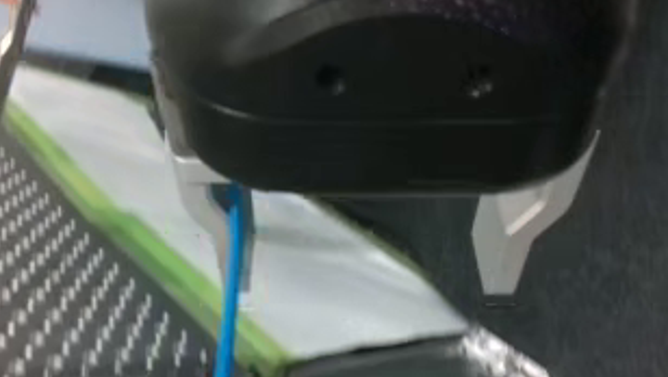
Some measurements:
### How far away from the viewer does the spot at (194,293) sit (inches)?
About 18.2 in.

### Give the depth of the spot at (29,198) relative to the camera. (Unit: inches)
About 19.1 in.

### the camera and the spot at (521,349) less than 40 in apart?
Yes.

